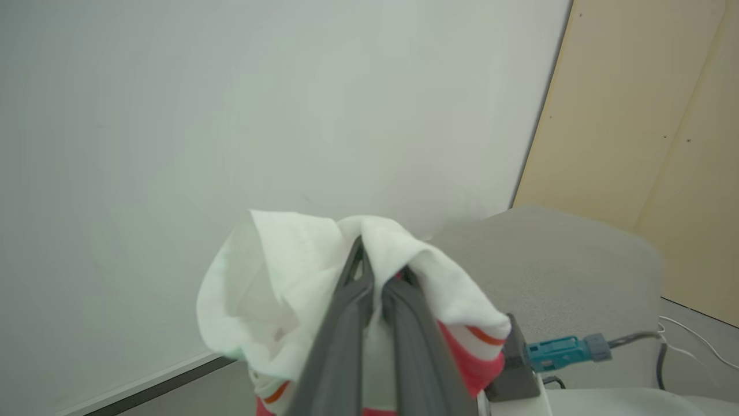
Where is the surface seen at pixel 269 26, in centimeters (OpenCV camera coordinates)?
(-19.4, -37.8, 53.4)

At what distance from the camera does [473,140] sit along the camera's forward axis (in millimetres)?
1135

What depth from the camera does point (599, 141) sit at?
3.770 feet

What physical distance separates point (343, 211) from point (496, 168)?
90.5 cm

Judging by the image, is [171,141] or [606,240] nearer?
[171,141]

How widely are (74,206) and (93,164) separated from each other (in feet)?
0.242

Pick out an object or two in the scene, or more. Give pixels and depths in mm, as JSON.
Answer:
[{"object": "tan panel", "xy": [634, 144], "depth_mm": 1066}]

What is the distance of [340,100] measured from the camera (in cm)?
68.9

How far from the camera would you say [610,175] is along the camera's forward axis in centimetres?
114.7

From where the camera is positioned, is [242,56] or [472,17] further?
[472,17]

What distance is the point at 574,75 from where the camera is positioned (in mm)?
1161

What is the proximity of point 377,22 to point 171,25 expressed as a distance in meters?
0.453

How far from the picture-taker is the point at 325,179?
28.94 inches

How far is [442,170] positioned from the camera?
106.2 cm

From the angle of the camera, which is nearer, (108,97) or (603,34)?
(108,97)

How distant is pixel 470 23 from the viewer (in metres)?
0.889

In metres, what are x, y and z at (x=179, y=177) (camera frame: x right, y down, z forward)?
(-0.356, -0.080, 0.516)

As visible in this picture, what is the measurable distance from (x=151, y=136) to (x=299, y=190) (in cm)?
31.3
